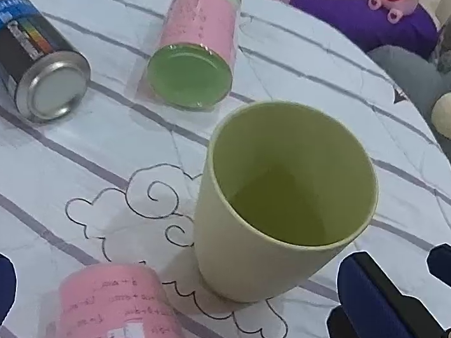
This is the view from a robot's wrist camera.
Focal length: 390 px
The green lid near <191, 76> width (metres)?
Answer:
0.066 m
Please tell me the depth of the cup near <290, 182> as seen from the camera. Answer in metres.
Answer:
0.209 m
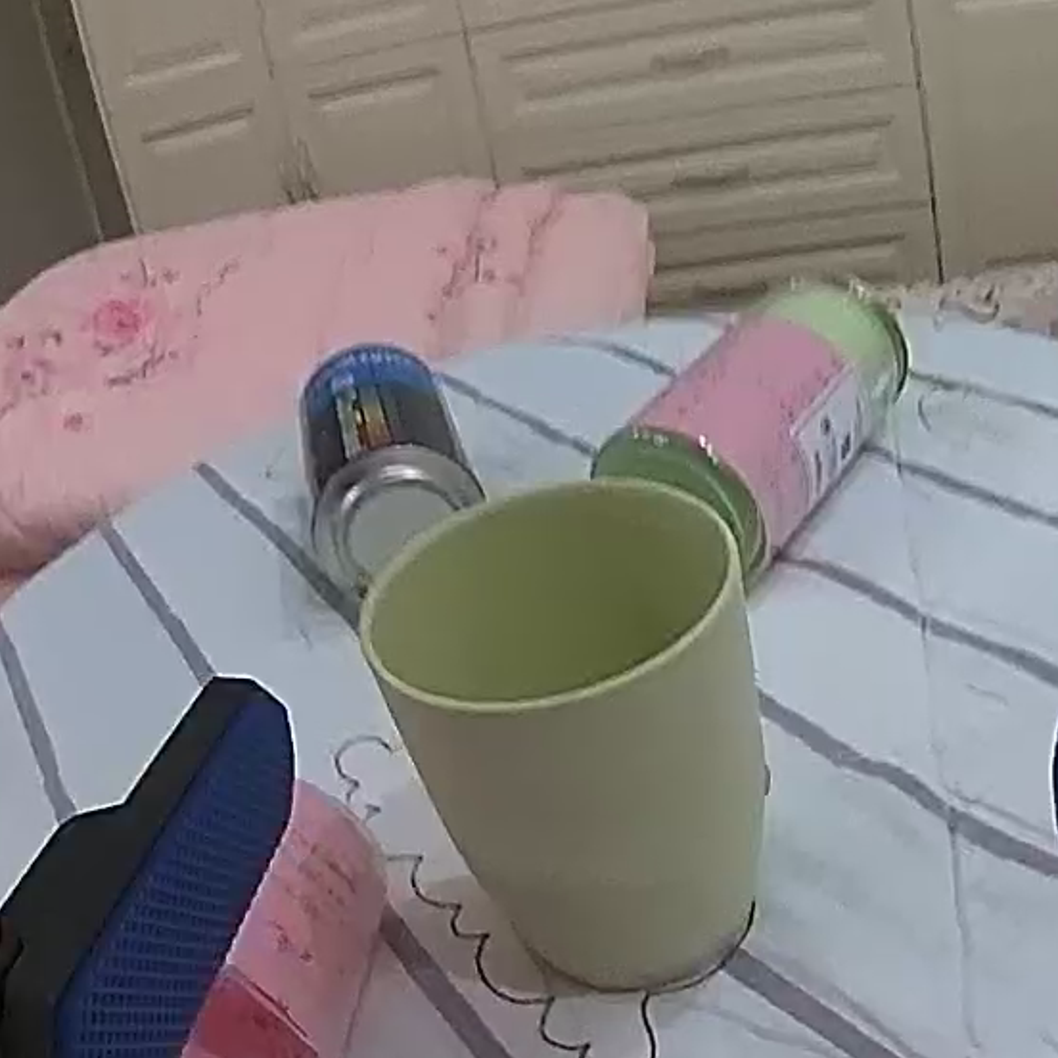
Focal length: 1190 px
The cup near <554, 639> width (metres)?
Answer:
0.070 m
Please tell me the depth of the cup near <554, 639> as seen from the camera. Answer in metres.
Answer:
0.280 m
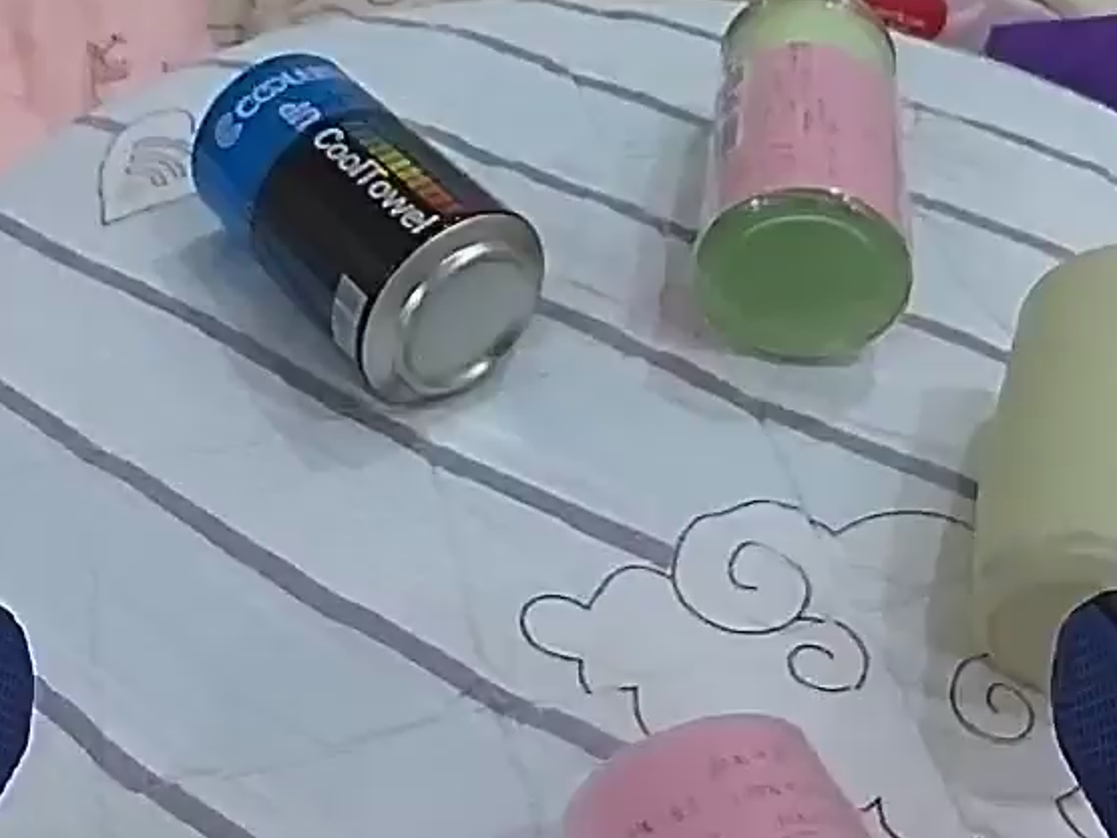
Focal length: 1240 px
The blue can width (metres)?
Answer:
0.060 m
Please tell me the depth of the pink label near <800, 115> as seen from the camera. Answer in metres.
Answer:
0.379 m
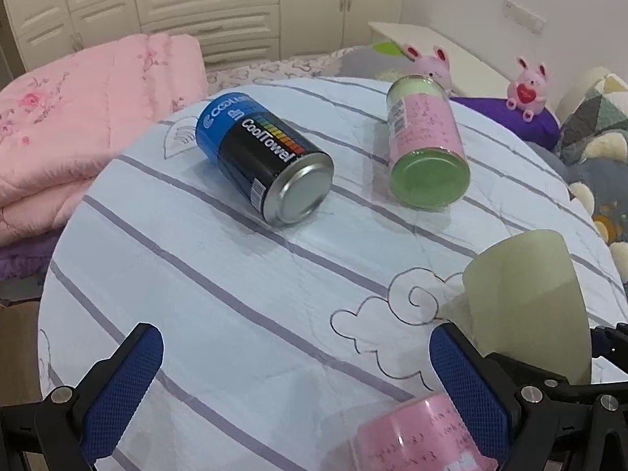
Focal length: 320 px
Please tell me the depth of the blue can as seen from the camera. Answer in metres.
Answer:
0.205 m
